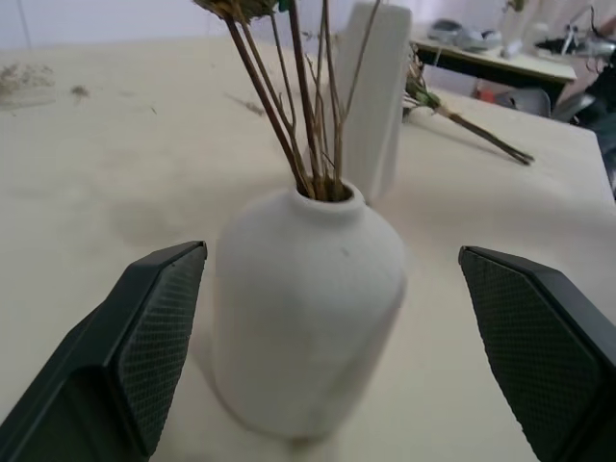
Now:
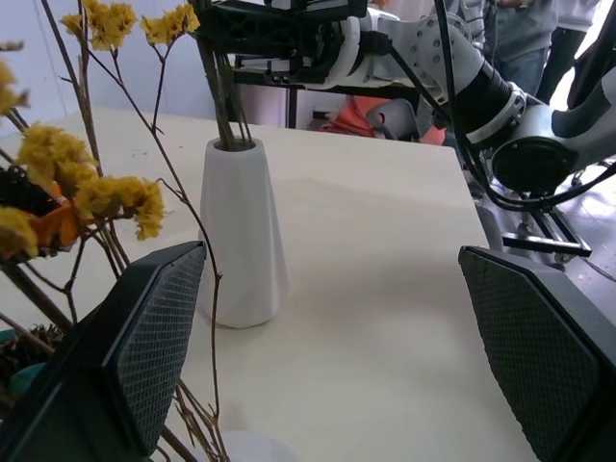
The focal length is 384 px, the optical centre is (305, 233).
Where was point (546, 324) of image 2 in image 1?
on the gripper
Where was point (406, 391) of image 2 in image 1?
hidden
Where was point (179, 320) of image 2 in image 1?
on the gripper
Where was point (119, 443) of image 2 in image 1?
on the gripper
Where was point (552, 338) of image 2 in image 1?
on the gripper
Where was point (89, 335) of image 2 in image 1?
on the gripper
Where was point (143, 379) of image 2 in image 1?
on the gripper
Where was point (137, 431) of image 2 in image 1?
on the gripper
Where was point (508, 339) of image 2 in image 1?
on the gripper
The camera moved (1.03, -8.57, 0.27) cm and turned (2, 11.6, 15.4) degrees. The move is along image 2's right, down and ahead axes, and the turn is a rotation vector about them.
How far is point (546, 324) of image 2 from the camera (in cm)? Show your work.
Match in image 1: it moves with the camera, so can't triangulate
Depth ≈ 6.8 cm
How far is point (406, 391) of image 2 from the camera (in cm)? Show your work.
Match in image 1: hidden, so can't triangulate
Depth ≈ 29.2 cm
